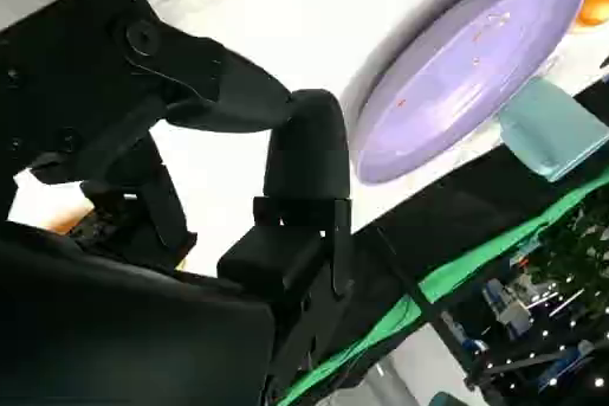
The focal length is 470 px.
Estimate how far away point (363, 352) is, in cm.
99.3
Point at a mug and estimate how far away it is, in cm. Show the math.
Pixel: (552, 129)
Opposite edges: (522, 161), (576, 101)
Apparent size = √((576 − 522)² + (161 − 101)²) = 81 px
True size ≈ 8.3 cm
Depth = focal length × true size / apparent size = 470 × 8.3 / 81 = 48.2 cm
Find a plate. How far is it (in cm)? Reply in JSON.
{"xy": [473, 69], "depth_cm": 36.6}
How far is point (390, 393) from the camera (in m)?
1.591
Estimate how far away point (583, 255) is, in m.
3.471
